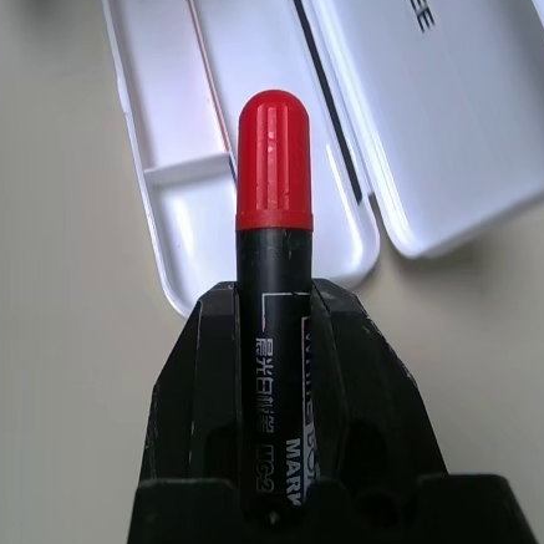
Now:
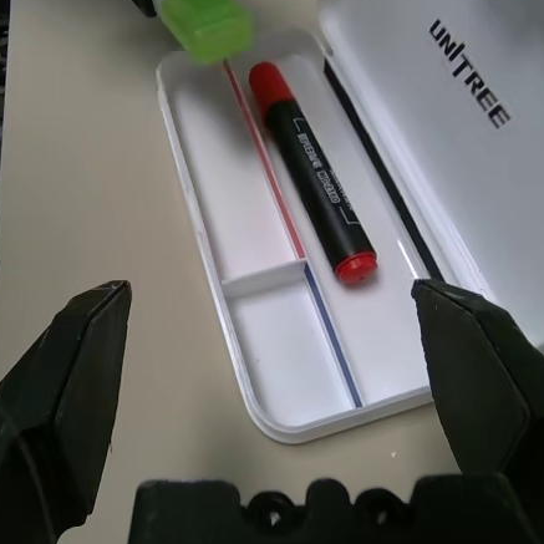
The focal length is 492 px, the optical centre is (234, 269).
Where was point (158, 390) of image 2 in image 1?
[84, 270]
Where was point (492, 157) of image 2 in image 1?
[414, 60]
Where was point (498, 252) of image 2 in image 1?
[407, 158]
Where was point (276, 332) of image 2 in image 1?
[197, 222]
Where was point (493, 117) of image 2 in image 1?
[420, 19]
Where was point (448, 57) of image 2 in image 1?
out of view
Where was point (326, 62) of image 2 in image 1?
out of view
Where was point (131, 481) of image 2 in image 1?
[57, 348]
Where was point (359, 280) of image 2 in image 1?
hidden
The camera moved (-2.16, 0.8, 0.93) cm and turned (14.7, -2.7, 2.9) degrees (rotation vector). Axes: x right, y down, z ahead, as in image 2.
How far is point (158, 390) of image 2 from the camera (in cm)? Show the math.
Same point in image 1: (84, 270)
Lens distortion: small
With the camera's turn undone = (84, 270) rotated by (-14.7, 2.7, -2.9) degrees = (108, 406)
Parallax in x = 108 - 158 = -50 px
Pixels from centre = 108 - 234 = -126 px
Depth = (focal length × move right - pixels from centre × move ahead) / parallax = (492 × (-2.16) - (-126) × 0.93) / (-50) = (-1062.72 - (-117.18)) / (-50) = -945.54 / (-50) = 18.9 cm
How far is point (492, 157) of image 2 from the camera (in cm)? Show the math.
Same point in image 1: (414, 60)
Lens distortion: small
With the camera's turn undone = (414, 60) rotated by (-14.7, 2.7, -2.9) degrees = (419, 186)
Parallax in x = 419 - 492 = -73 px
Pixels from centre = 419 - 234 = 185 px
Depth = (focal length × move right - pixels from centre × move ahead) / parallax = (492 × (-2.16) - 185 × 0.93) / (-73) = (-1062.72 - 172.05) / (-73) = -1234.77 / (-73) = 16.9 cm
